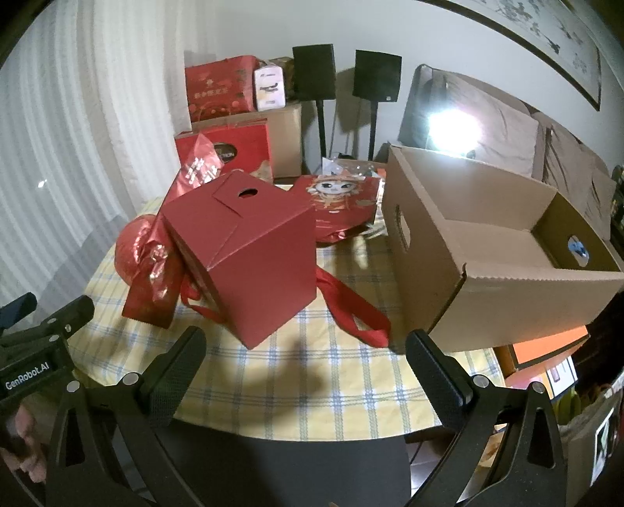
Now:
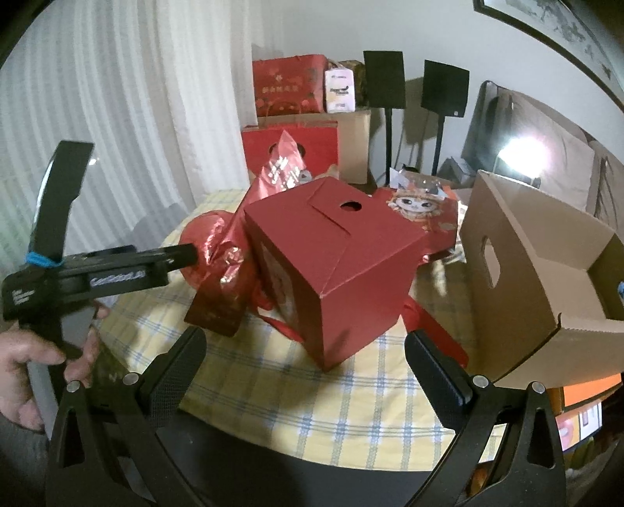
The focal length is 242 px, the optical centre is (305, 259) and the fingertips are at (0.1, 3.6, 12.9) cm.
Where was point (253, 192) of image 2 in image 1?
[172, 194]
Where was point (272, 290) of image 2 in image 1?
[195, 280]
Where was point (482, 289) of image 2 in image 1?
[400, 256]
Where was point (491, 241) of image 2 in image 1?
[402, 209]
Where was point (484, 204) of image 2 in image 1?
[395, 175]
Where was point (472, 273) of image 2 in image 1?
[392, 244]
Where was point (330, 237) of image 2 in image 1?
[225, 221]
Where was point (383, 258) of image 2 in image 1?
[268, 232]
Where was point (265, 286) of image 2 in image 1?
[192, 278]
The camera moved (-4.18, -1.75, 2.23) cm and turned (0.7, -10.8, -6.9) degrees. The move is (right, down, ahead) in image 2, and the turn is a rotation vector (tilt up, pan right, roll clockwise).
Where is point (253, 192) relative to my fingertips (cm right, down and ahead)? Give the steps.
Same point in image 1: (172, 194)
Lens distortion: too large to triangulate
Estimated depth ≈ 24.4 cm
Right of the camera ≈ -5.5 cm
Down from the camera ≈ -7.1 cm
From the fingertips = (right, down, depth) - fingertips = (-5.5, -7.1, 24.4) - (0.1, 3.6, 12.9) = (-5.6, -10.7, 11.5) cm
Would closing now pinch that exact spot? no
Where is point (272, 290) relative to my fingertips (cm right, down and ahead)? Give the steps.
Same point in image 1: (195, 280)
Lens distortion: too large to triangulate
Estimated depth ≈ 23.8 cm
Right of the camera = (x - centre x) × depth / focal length = (272 - 305) × 23.8 / 242 = -3.2 cm
Down from the camera = (y - centre y) × depth / focal length = (290 - 259) × 23.8 / 242 = 3.0 cm
From the fingertips = (right, down, depth) - fingertips = (-3.2, 3.0, 23.8) - (0.1, 3.6, 12.9) = (-3.3, -0.6, 10.9) cm
Would closing now pinch that exact spot? no
